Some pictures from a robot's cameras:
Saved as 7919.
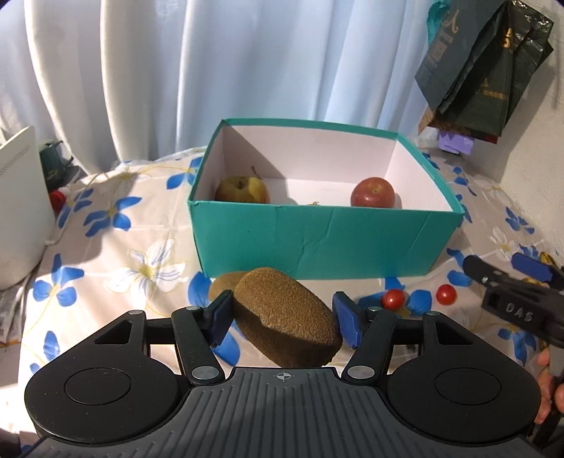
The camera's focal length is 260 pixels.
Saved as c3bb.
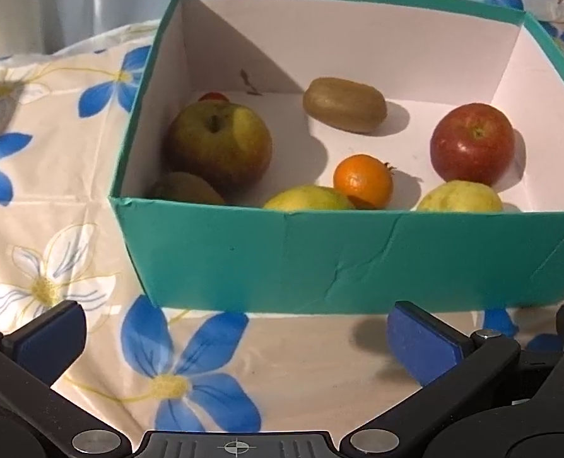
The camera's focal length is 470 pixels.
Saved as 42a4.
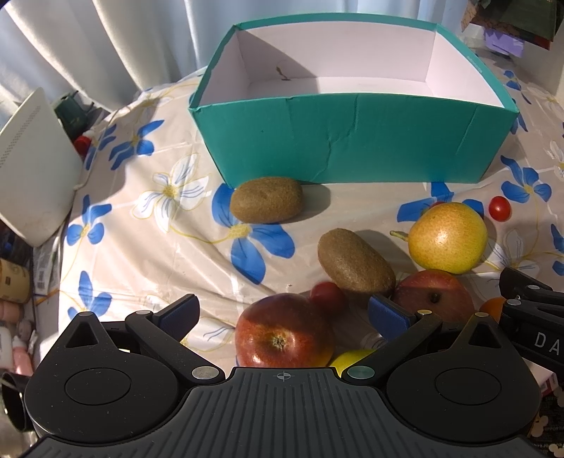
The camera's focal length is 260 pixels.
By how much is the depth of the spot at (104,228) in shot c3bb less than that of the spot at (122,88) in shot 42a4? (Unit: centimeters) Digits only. 9.1
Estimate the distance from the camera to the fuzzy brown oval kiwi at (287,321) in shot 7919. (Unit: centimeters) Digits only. 12.1
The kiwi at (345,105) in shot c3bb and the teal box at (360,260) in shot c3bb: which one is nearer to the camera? teal box
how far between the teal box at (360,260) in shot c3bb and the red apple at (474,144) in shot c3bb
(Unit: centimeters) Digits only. 14.8
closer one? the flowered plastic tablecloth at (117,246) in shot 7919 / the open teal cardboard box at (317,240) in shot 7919 open teal cardboard box
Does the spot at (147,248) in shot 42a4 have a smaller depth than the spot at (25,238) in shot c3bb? Yes.
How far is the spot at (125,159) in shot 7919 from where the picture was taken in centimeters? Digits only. 44.6
